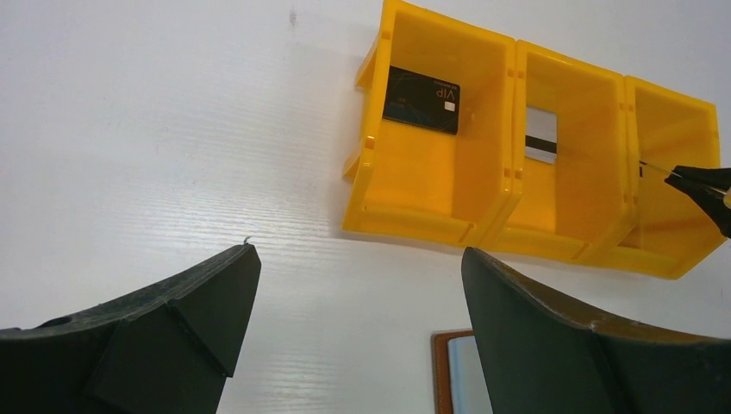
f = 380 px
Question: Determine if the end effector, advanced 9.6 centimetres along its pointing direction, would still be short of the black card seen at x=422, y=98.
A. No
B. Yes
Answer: B. Yes

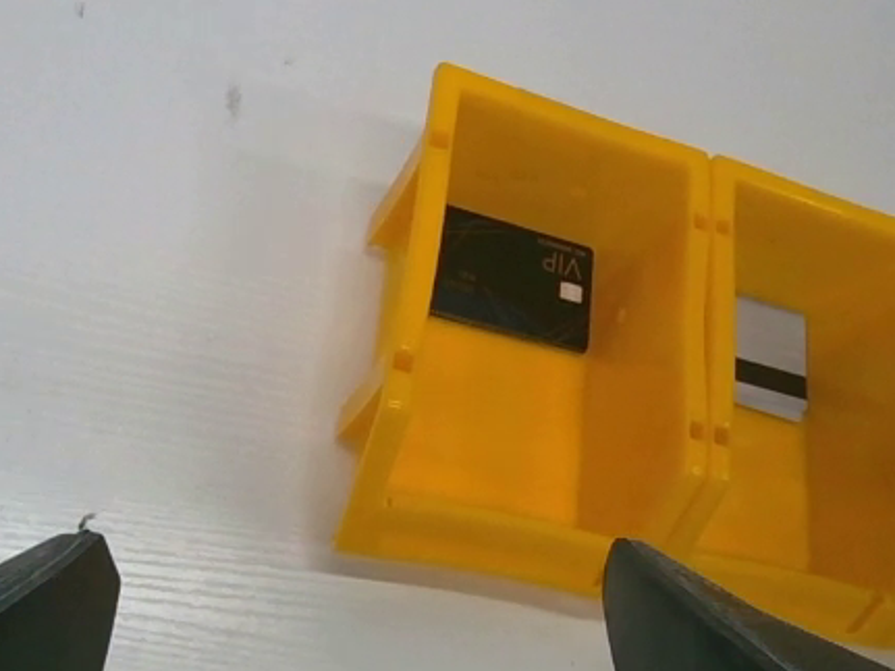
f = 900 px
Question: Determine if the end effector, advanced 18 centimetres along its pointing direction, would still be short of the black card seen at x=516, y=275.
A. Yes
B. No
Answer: A. Yes

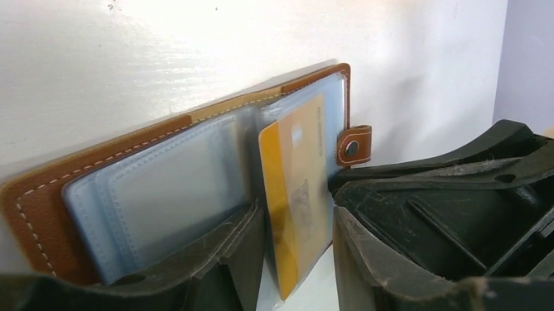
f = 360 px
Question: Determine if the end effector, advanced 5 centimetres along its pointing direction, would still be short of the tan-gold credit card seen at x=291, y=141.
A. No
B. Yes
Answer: A. No

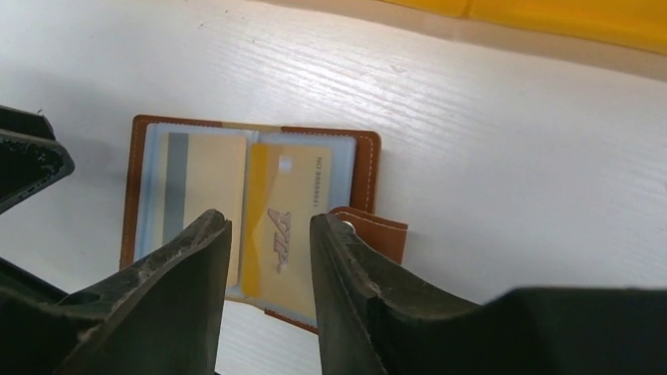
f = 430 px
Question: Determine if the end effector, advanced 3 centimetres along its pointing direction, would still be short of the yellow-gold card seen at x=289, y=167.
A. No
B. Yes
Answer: B. Yes

